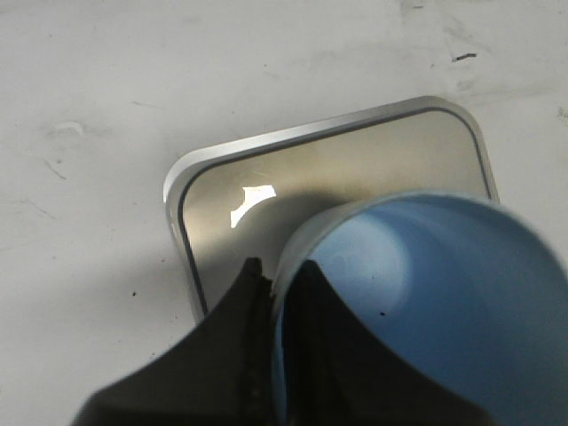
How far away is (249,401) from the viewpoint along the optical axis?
60mm

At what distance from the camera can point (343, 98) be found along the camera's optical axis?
0.224 meters

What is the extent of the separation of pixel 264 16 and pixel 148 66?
0.062 meters

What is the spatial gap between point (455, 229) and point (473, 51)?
0.123 metres

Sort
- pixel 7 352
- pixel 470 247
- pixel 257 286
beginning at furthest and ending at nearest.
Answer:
pixel 7 352 > pixel 470 247 > pixel 257 286

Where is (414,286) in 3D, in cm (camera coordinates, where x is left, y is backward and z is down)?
(-5.4, -18.3, 3.9)

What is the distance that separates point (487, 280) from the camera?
15.9 cm

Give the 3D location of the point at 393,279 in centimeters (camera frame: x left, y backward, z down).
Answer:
(-4.7, -18.7, 3.7)

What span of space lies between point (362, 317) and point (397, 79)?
0.406 ft

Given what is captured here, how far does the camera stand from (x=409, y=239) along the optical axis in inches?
7.15

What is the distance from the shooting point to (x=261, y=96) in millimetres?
215

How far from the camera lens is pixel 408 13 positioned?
0.233 meters

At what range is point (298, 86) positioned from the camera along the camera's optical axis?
0.718 ft

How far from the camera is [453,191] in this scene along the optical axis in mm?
193

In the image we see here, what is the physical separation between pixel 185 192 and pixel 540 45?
0.709 ft

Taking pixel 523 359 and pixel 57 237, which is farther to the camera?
pixel 57 237

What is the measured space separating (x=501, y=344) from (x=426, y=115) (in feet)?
0.315

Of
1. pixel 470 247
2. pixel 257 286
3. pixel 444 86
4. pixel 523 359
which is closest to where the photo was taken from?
pixel 257 286

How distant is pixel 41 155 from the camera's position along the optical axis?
0.643 ft

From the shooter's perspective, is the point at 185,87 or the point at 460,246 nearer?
the point at 460,246

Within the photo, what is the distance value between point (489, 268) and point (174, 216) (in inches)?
4.72

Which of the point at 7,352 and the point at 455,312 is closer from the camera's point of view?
the point at 455,312

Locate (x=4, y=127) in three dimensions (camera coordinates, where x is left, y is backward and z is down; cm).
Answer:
(12.3, -19.3, -2.9)
